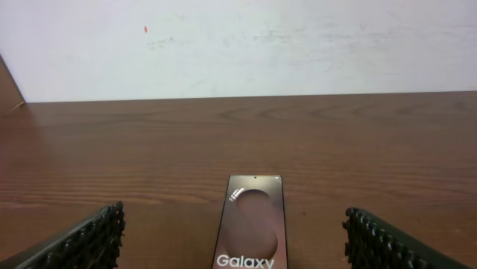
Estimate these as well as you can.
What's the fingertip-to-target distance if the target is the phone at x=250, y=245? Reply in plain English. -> Measured at the fingertips, my distance to the phone at x=250, y=245 is 7.1 in.
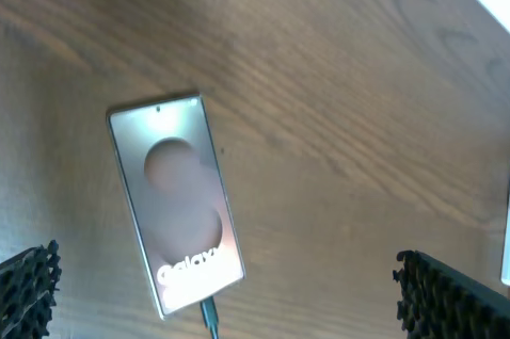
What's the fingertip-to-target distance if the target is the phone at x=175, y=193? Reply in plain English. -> Measured at the fingertips, my distance to the phone at x=175, y=193 is 7.1 in.
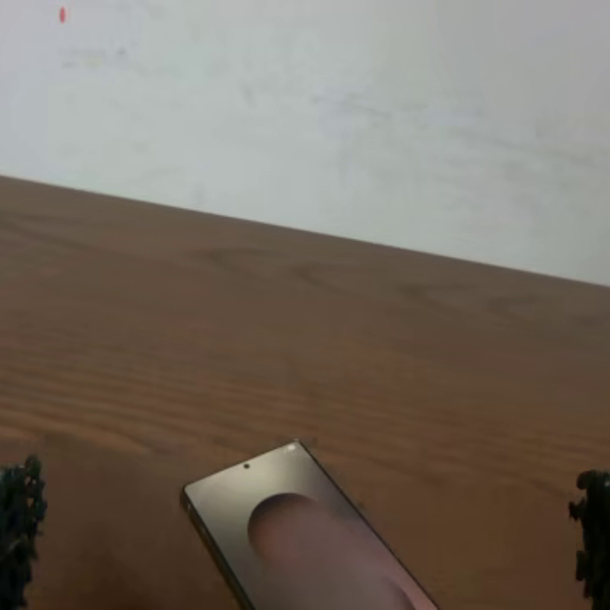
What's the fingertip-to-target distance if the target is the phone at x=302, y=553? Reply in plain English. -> Measured at the fingertips, my distance to the phone at x=302, y=553 is 7.5 in.
